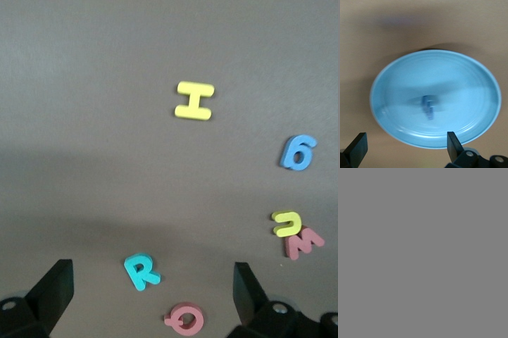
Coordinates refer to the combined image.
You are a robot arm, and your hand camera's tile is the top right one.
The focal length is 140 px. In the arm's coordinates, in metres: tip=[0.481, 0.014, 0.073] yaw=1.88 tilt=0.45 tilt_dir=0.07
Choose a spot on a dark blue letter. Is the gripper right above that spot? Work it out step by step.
Dark blue letter: pixel (427, 105)
Spot straight below the gripper: (414, 97)
Gap right in the image ≈ 0.023 m
Gap up in the image ≈ -0.014 m
Image right, in the arm's axes = (cos(yaw), sin(yaw)) = (cos(1.88), sin(1.88)) = (-0.304, 0.953)
Image up, in the arm's axes = (-sin(yaw), cos(yaw)) = (-0.953, -0.304)
Move = gap right · image right + gap up · image up = 0.023 · (-0.304, 0.953) + (-0.014) · (-0.953, -0.304) = (0.006, 0.026) m
Goal = tip + move = (0.481, 0.014) + (0.006, 0.026) = (0.487, 0.040) m
Distance to move = √(0.006² + 0.026²) = 0.027 m
Lined up (within 0.02 m)? 0.027 ≥ 0.02, so no
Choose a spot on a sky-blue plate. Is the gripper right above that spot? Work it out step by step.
Sky-blue plate: pixel (472, 116)
Spot straight below the gripper: (414, 97)
Gap right in the image ≈ 0.098 m
Gap up in the image ≈ -0.030 m
Image right, in the arm's axes = (cos(yaw), sin(yaw)) = (cos(1.88), sin(1.88)) = (-0.304, 0.953)
Image up, in the arm's axes = (-sin(yaw), cos(yaw)) = (-0.953, -0.304)
Move = gap right · image right + gap up · image up = 0.098 · (-0.304, 0.953) + (-0.030) · (-0.953, -0.304) = (-0.001, 0.103) m
Goal = tip + move = (0.481, 0.014) + (-0.001, 0.103) = (0.480, 0.117) m
Distance to move = √((-0.001)² + 0.103²) = 0.103 m
Lined up (within 0.02 m)? 0.103 ≥ 0.02, so no
